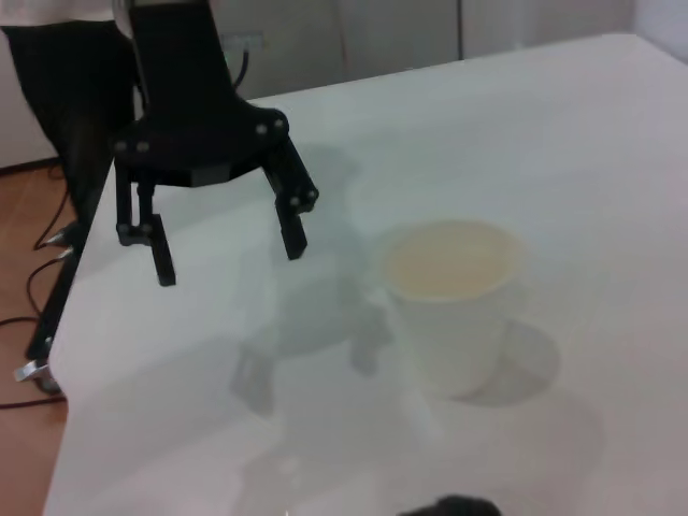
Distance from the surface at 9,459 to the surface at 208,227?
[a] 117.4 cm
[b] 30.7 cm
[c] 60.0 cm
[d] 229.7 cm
[a] 117.4 cm
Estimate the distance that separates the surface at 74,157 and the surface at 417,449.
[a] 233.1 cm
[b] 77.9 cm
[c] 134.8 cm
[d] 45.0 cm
[c] 134.8 cm
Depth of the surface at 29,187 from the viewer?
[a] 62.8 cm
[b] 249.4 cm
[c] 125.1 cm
[b] 249.4 cm
